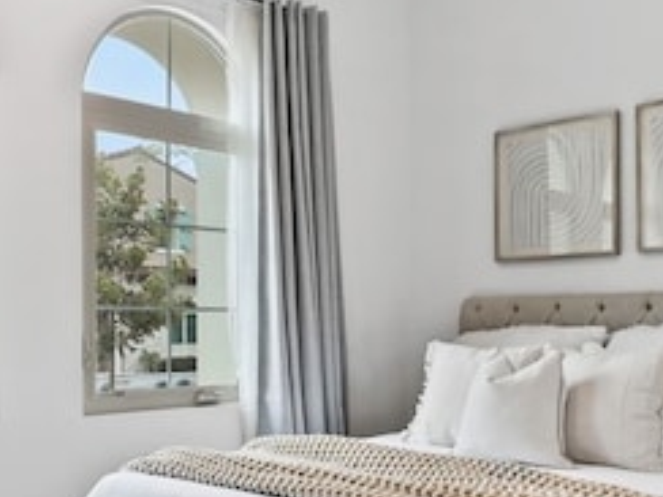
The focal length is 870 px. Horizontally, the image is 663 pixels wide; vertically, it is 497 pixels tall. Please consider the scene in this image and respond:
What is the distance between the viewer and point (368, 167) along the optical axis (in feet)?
14.1

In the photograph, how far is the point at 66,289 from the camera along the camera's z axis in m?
3.15

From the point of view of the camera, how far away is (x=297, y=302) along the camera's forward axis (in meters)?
3.72

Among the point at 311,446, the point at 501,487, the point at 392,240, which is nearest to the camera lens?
the point at 501,487

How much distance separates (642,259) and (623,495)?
176cm

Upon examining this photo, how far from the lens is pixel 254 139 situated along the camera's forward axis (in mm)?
3728

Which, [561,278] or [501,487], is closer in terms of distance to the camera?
[501,487]

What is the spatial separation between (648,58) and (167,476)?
2.57 metres

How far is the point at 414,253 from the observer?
4454mm

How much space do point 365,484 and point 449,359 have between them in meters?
1.08

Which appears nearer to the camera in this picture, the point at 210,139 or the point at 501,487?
the point at 501,487

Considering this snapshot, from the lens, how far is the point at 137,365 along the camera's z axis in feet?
11.2

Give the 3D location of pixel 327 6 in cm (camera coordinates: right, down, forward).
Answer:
(-2, -112, 420)

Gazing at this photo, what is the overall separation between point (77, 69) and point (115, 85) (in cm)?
20

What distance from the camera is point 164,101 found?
3598mm

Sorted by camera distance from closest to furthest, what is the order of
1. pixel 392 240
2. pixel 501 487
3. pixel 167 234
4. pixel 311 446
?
pixel 501 487
pixel 311 446
pixel 167 234
pixel 392 240

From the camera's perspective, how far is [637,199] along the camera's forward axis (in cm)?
361

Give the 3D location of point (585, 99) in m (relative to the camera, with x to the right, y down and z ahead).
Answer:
(1.10, -0.64, 3.82)

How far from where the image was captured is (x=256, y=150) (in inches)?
147

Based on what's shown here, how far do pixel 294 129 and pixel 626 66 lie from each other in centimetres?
142

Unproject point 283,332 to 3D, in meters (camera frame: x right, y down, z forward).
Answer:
(-0.20, 0.36, 3.65)

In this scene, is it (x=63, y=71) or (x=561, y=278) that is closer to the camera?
(x=63, y=71)

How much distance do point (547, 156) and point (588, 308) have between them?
0.72 meters
